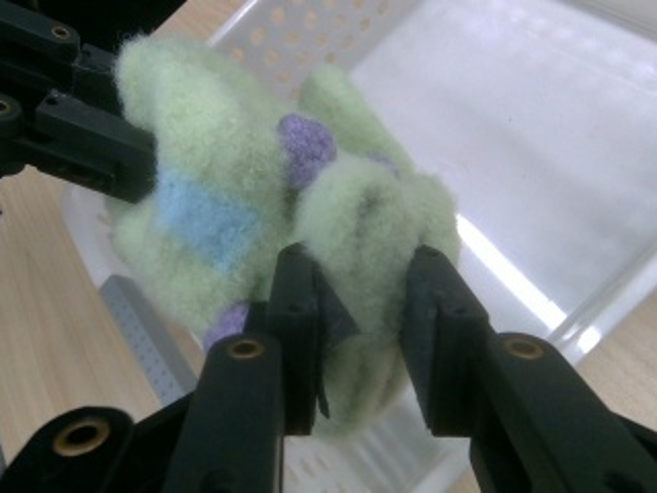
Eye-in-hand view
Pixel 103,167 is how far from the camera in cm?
Estimated at 11 cm.
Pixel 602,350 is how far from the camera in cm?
Estimated at 20 cm.
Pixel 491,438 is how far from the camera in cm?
Estimated at 7 cm.
